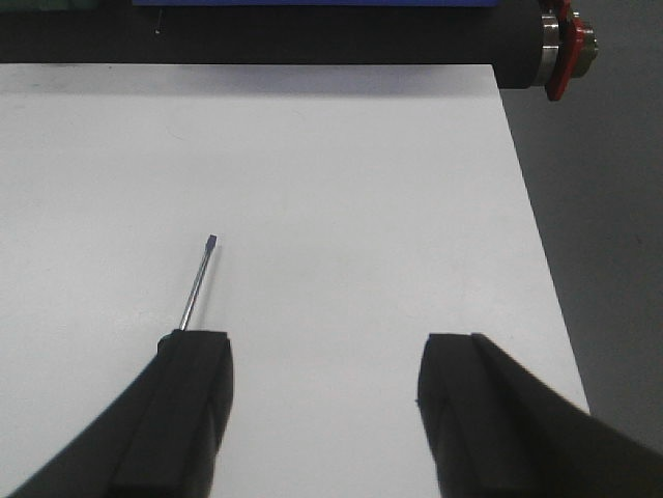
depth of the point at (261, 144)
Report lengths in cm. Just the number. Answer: 54
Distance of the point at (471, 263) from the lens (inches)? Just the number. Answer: 17
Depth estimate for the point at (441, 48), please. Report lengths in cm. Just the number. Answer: 61
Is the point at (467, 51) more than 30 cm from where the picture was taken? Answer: Yes.
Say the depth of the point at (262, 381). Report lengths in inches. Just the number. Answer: 15
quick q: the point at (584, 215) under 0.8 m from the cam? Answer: No.
